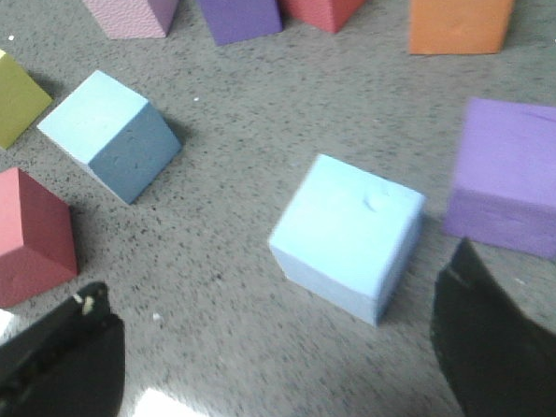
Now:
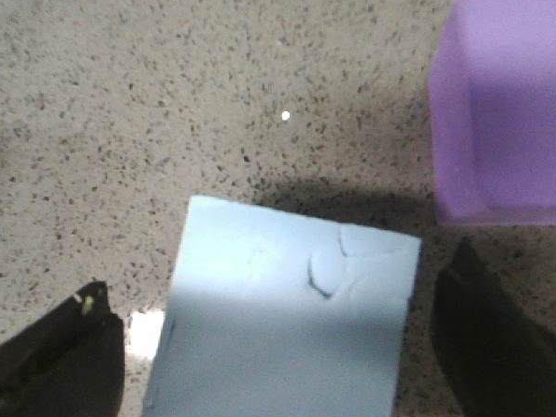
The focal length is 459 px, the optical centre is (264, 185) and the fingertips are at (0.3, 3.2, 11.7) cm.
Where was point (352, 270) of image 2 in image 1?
[386, 201]
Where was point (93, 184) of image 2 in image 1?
[250, 165]
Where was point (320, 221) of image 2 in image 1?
[377, 177]
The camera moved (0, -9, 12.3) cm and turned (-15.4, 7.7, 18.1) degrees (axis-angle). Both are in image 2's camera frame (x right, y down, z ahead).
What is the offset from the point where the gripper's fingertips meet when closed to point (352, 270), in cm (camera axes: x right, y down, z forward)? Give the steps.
In image 1: (386, 201)
Lens distortion: small
Without the rotation = (386, 201) rotated by (15.4, -7.7, -18.1) degrees = (305, 49)
Parallax in y = 49 − 270 = -221 px
Pixels from centre = 49 − 185 = -136 px
Depth = (focal length × move down − pixels from centre × move ahead) / parallax = (459 × (-9) − (-136) × 12.3) / (-221) = (-4131 − (-1672.8)) / (-221) = -2458.2 / (-221) = 11.1 cm
Right of the camera = (x − centre x) × depth / focal length = (352 − 264) × 11.1 / 459 = 2.1 cm
Down from the camera = (y − centre y) × depth / focal length = (270 − 185) × 11.1 / 459 = 2.1 cm
From the fingertips = (right, down, depth) − fingertips = (2.1, 2.1, 11.1) − (0.3, 3.2, 11.7) = (1.8, -1.1, -0.6) cm
Between the fingers? maybe
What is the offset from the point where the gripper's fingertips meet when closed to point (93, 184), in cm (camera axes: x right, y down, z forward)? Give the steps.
In image 1: (250, 165)
Lens distortion: small
Without the rotation = (250, 165) rotated by (15.4, -7.7, -18.1) degrees = (160, 54)
Parallax in y = 54 − 184 = -130 px
Pixels from centre = 54 − 185 = -131 px
Depth = (focal length × move down − pixels from centre × move ahead) / parallax = (459 × (-9) − (-131) × 12.3) / (-130) = (-4131 − (-1611.3)) / (-130) = -2519.7 / (-130) = 19.4 cm
Right of the camera = (x − centre x) × depth / focal length = (93 − 264) × 19.4 / 459 = -7.2 cm
Down from the camera = (y − centre y) × depth / focal length = (184 − 185) × 19.4 / 459 = 0.0 cm
From the fingertips = (right, down, depth) − fingertips = (-7.2, 0.0, 19.4) − (0.3, 3.2, 11.7) = (-7.5, -3.2, 7.7) cm
Between the fingers? no
